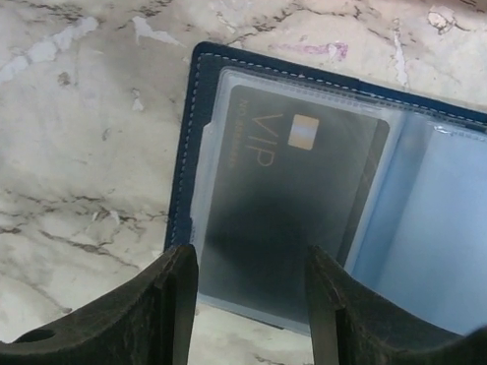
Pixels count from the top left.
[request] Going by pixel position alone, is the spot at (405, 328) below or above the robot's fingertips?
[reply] below
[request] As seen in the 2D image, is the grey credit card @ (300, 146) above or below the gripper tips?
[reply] above
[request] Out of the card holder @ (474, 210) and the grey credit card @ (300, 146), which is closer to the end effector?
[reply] the grey credit card
